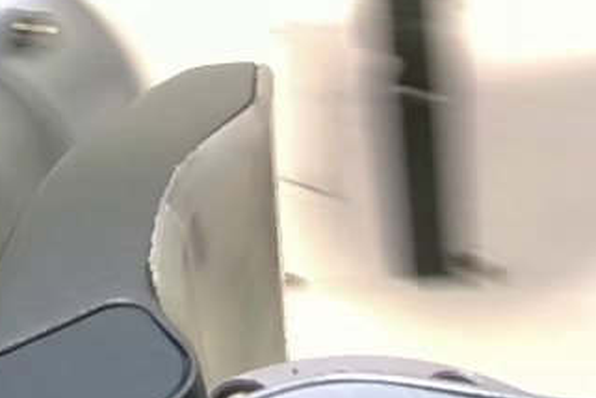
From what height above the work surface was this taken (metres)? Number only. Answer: 0.182
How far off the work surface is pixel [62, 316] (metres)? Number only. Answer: 0.132
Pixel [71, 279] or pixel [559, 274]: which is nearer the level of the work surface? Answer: pixel [559, 274]
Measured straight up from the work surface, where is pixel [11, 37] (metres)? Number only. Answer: 0.016
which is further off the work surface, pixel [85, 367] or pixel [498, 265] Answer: pixel [85, 367]
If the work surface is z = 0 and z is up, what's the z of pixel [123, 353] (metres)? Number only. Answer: 0.136
